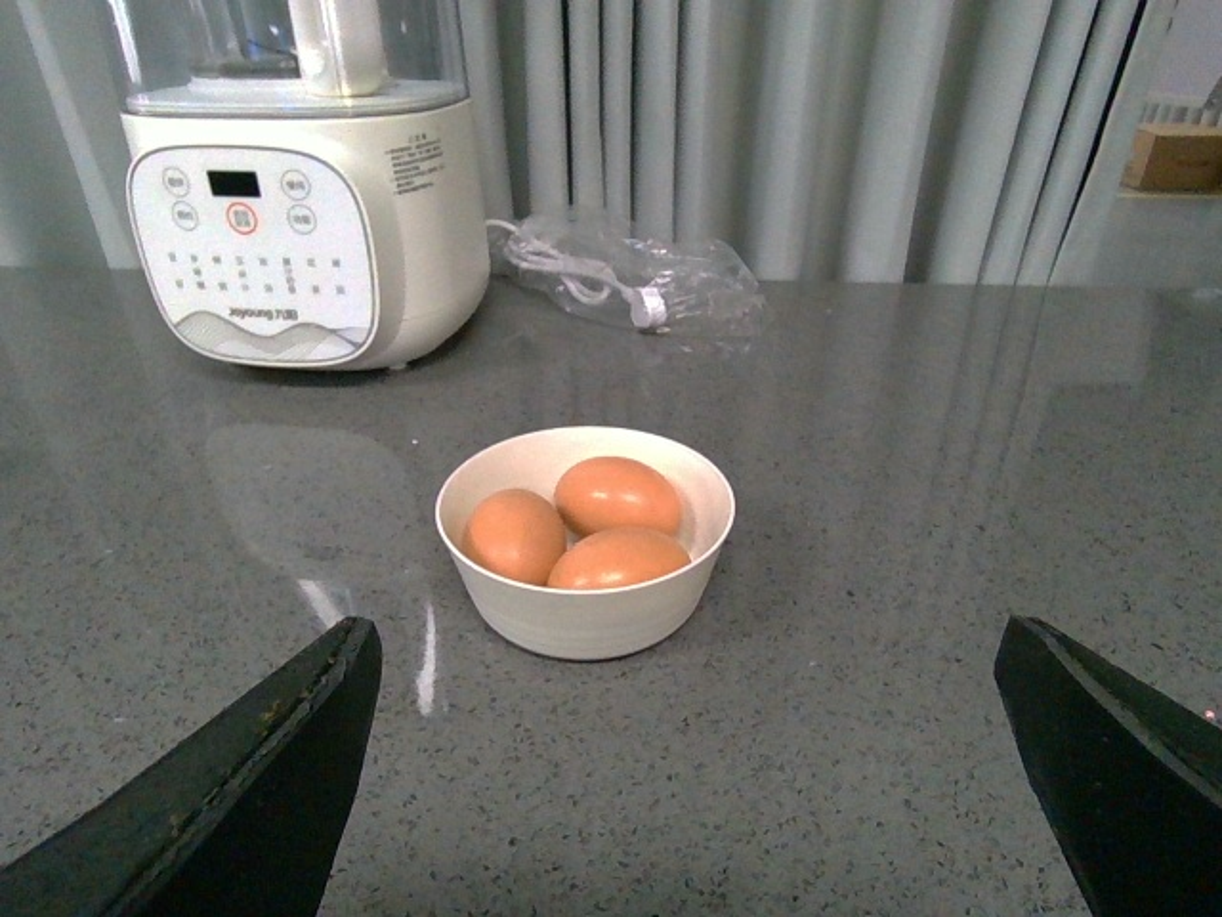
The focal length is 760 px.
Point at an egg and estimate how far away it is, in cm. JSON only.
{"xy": [621, 493], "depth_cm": 32.2}
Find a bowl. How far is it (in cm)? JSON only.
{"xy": [587, 595], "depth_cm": 25.5}
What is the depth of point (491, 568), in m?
0.289
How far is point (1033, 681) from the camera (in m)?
0.093
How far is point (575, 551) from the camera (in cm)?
28.6
